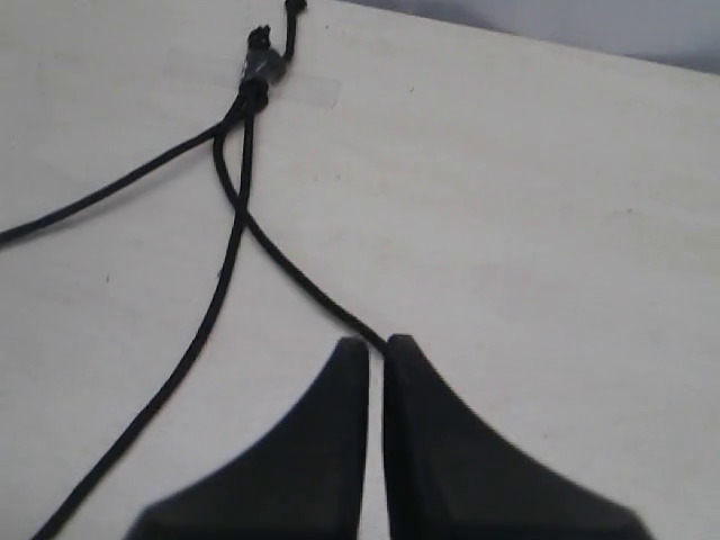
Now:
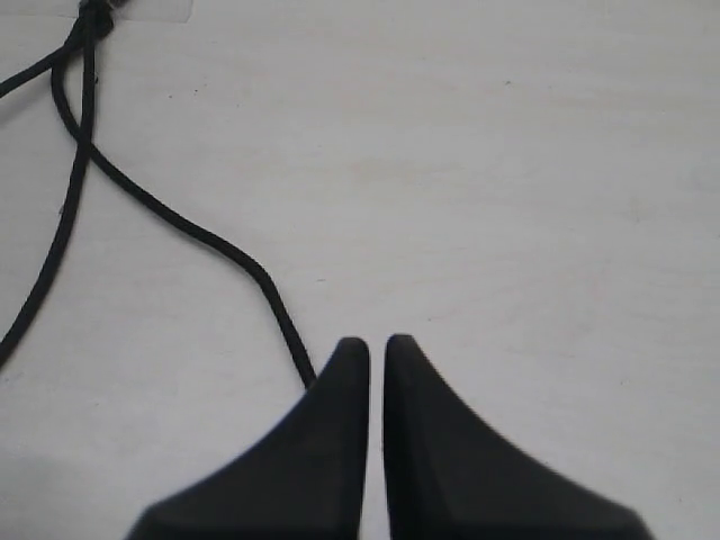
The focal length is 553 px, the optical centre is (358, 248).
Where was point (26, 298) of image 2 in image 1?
[185, 352]
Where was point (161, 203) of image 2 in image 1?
[304, 278]
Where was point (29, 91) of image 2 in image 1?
[193, 156]
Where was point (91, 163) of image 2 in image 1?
[246, 230]
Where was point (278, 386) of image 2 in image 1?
hidden
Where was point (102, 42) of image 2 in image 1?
[258, 117]
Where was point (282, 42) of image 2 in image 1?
[417, 138]
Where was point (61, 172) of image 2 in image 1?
[219, 236]
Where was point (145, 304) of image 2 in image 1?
[287, 373]
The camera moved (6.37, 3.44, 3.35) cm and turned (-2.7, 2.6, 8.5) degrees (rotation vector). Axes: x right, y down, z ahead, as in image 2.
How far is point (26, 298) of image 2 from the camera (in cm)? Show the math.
In image 1: (185, 352)
Lens distortion: small
With the camera's turn undone = (185, 352) rotated by (2.7, -2.6, -8.5) degrees = (174, 353)
Disparity in x = 174 - 26 = 148 px
Pixels from centre = 174 - 358 = -184 px
Depth = (focal length * move right - pixels from centre * move ahead) / disparity = (553 * 6.37 - (-184) * 3.35) / 148 = (3522.61 - (-616.4)) / 148 = 4139.01 / 148 = 28.0 cm
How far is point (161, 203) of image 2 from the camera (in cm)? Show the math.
In image 1: (304, 278)
Lens distortion: small
With the camera's turn undone = (304, 278) rotated by (2.7, -2.6, -8.5) degrees = (282, 262)
Disparity in x = 282 - 161 = 121 px
Pixels from centre = 282 - 358 = -76 px
Depth = (focal length * move right - pixels from centre * move ahead) / disparity = (553 * 6.37 - (-76) * 3.35) / 121 = (3522.61 - (-254.6)) / 121 = 3777.21 / 121 = 31.2 cm
